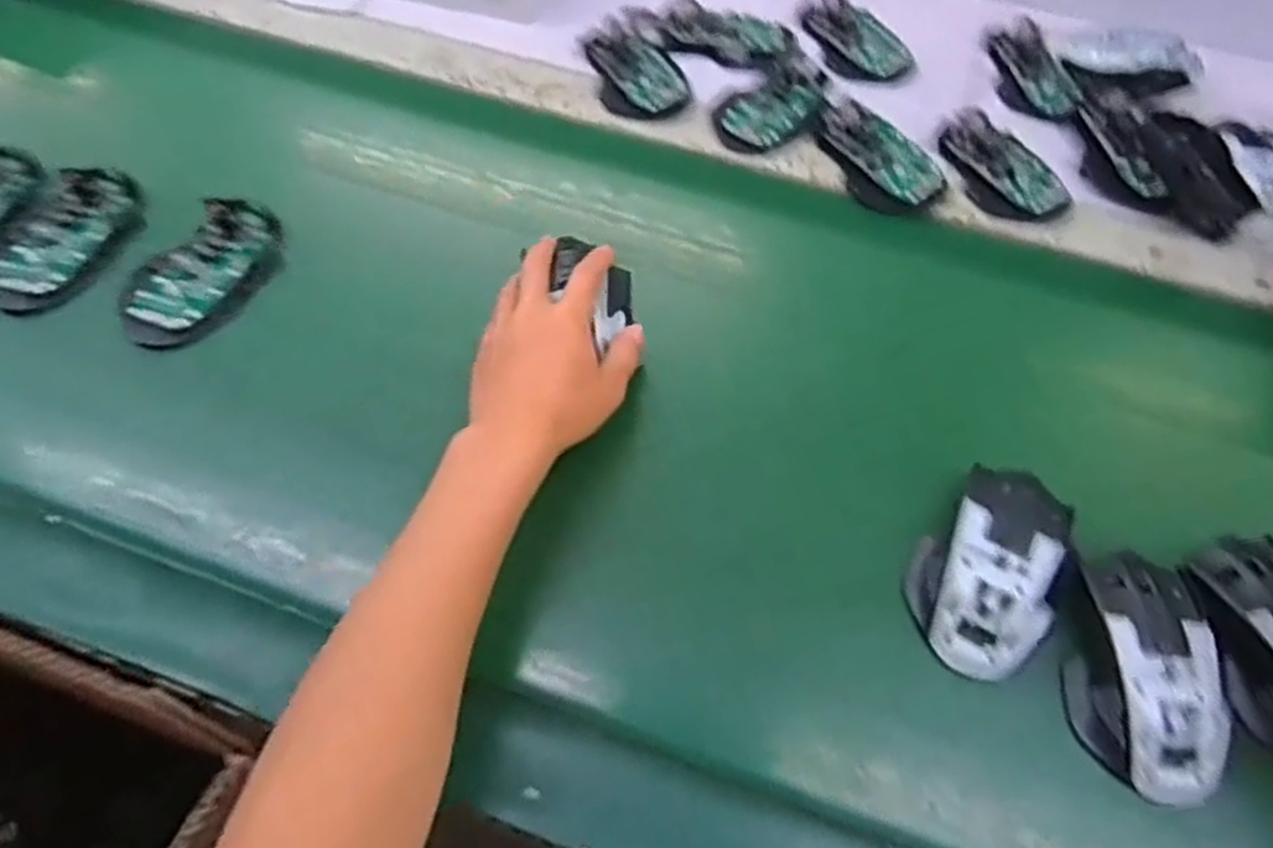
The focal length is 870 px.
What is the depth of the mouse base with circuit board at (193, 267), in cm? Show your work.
Edge pixels: (267, 208), (135, 344)
True size: about 12.5 cm
Apparent size = sqrt((267 - 135)^2 + (344 - 208)^2) = 190 px
Distance from the camera = focal length * true size / apparent size = 870 * 12.5 / 190 = 57.2 cm
